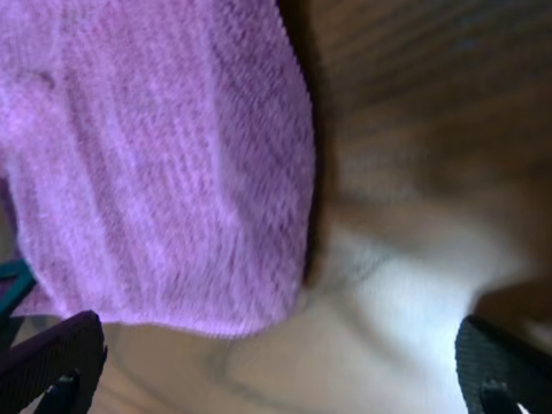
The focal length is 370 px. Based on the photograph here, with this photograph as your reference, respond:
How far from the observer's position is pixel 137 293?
185mm

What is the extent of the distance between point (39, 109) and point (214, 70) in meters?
0.15

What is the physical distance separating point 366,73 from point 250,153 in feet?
0.12

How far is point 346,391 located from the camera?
12.2 centimetres

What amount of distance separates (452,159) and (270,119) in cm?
4.7

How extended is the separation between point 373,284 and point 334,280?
0.042 ft

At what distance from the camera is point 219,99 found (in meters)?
0.11

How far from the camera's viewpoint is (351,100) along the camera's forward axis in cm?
10.1

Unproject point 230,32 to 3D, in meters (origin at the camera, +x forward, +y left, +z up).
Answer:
(0.100, 0.012, 0.047)

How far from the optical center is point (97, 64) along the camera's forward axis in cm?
17.1

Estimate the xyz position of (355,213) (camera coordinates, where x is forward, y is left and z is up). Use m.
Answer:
(0.107, -0.023, -0.002)

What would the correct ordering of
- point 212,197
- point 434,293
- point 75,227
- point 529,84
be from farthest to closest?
point 75,227 > point 212,197 > point 434,293 > point 529,84

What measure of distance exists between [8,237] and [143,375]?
0.18 m

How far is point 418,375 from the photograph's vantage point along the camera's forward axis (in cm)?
10.5

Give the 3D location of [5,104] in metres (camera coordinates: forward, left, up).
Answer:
(0.225, 0.165, 0.063)

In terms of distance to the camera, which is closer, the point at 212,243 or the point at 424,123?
the point at 424,123

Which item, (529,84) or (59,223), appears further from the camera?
(59,223)

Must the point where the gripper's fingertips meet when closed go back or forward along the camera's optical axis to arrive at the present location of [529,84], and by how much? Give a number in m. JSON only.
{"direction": "back", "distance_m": 0.018}

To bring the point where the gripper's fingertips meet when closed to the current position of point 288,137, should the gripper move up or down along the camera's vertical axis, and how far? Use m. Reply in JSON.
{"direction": "up", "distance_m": 0.054}

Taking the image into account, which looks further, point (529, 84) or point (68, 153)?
point (68, 153)

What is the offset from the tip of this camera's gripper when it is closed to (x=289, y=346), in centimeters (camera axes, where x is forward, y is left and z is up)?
(3.9, -0.5, -1.6)

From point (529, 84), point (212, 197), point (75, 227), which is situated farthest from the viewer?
point (75, 227)

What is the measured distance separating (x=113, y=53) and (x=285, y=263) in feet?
0.40

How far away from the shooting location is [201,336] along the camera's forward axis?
0.539 feet

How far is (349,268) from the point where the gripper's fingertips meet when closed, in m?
0.03

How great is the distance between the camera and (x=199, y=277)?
0.14m

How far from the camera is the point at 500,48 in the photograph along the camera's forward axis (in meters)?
0.08
